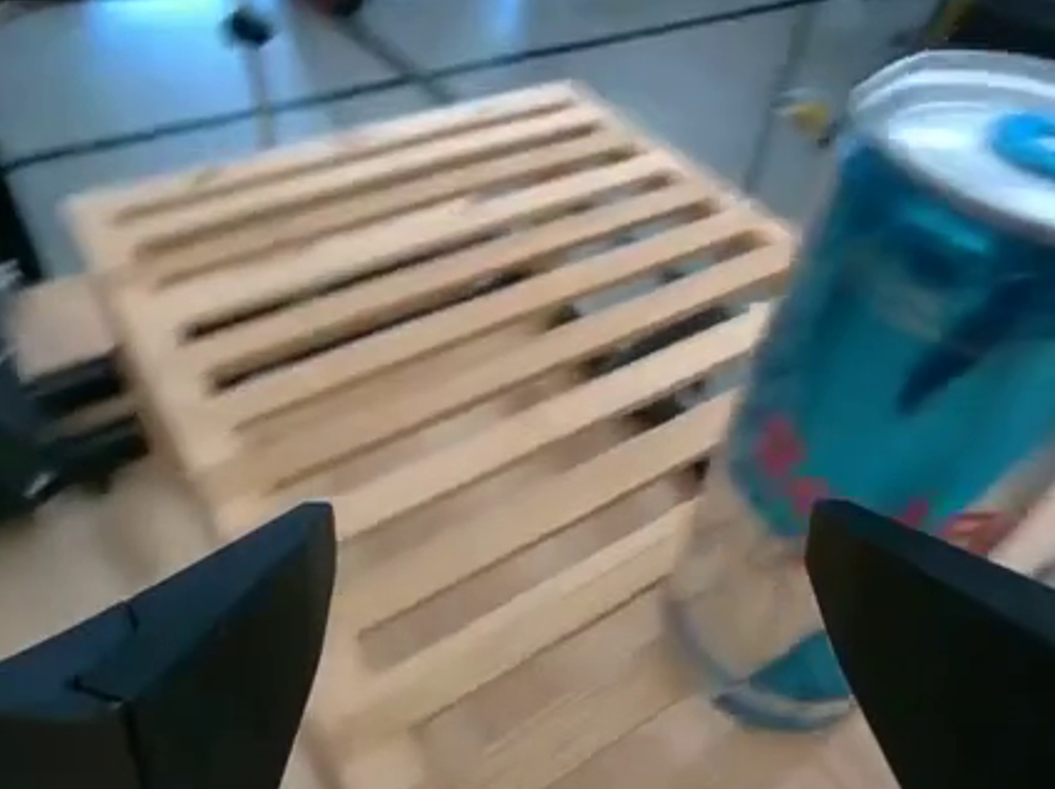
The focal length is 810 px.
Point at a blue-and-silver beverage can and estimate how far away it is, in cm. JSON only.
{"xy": [1043, 202], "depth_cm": 9.6}
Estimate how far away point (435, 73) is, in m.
2.757
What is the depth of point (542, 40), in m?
3.020
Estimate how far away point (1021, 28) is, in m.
1.854
